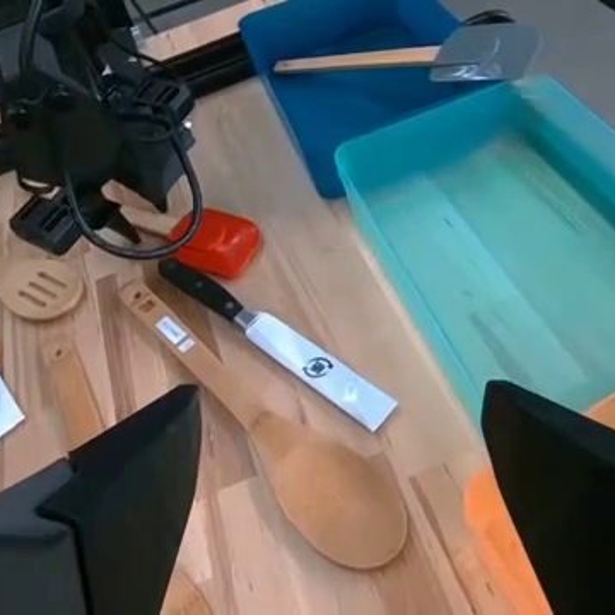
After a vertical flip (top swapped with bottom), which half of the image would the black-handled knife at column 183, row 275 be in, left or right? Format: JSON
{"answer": "left"}
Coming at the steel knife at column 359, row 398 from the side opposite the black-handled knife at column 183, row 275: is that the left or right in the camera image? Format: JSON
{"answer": "right"}
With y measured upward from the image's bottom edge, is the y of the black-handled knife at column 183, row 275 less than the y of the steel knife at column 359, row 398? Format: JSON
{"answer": "no"}
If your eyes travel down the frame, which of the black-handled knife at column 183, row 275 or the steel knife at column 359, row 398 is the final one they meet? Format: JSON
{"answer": "the steel knife"}
